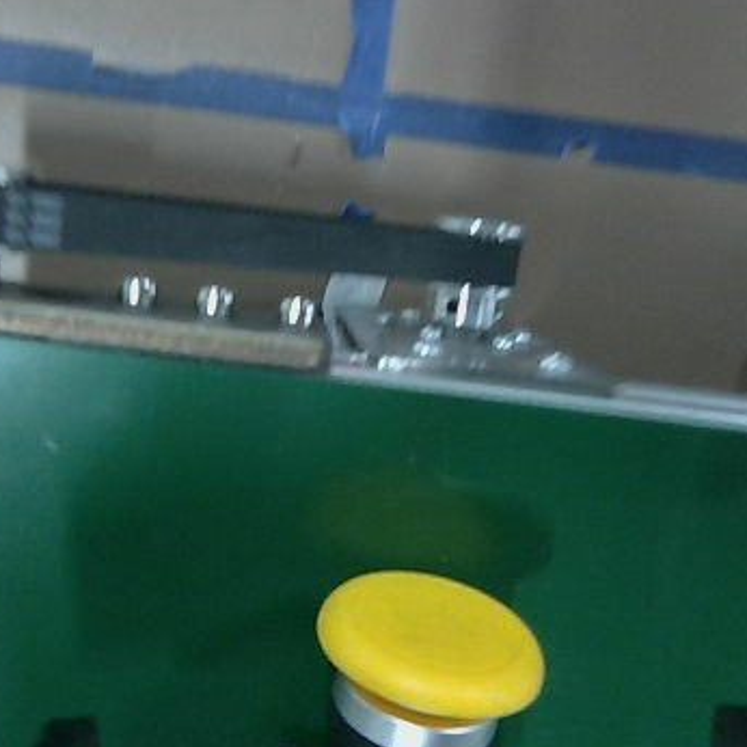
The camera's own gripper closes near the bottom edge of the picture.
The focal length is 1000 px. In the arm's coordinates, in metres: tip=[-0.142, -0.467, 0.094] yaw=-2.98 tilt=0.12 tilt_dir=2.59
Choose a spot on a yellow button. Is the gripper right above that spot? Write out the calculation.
Yellow button: pixel (430, 646)
Where the gripper would land: (389, 710)
Gap right in the picture: about 0.008 m
Gap up in the picture: about 0.010 m
Picture right, in the arm's axes = (cos(yaw), sin(yaw)) = (cos(-2.98), sin(-2.98)) = (-0.987, -0.161)
Picture up, in the arm's axes = (-sin(yaw), cos(yaw)) = (0.161, -0.987)
Move = gap right * picture right + gap up * picture up = 0.008 * (-0.987, -0.161) + 0.010 * (0.161, -0.987) = (-0.006, -0.011) m
New position = tip + move = (-0.142, -0.467) + (-0.006, -0.011) = (-0.148, -0.478) m
Length of the move = sqrt((-0.006)^2 + (-0.011)^2) = 0.013 m
Lined up (within 0.02 m)? 0.013 < 0.02, so yes
